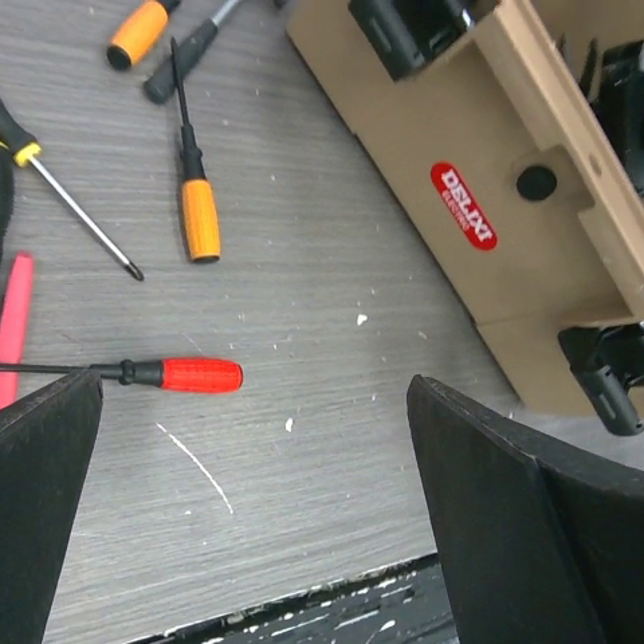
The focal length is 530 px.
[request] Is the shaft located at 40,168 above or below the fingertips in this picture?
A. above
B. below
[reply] A
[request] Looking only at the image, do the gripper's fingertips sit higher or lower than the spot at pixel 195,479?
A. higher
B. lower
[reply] A
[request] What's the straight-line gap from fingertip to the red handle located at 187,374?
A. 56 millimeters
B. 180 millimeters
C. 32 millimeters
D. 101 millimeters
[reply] B
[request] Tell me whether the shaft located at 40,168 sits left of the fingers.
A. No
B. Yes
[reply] B
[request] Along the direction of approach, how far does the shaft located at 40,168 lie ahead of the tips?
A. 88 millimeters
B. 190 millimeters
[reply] B
